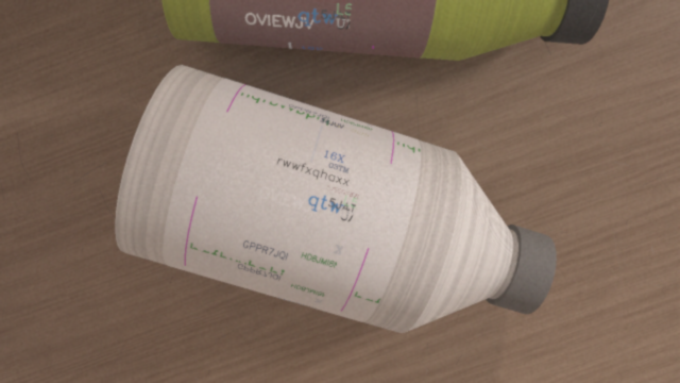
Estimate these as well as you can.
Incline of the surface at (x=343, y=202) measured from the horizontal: 16 degrees
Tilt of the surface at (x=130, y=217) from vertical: 65 degrees
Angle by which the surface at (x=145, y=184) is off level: 5 degrees
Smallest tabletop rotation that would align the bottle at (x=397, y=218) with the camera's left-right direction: 18 degrees
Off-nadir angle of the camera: 9 degrees
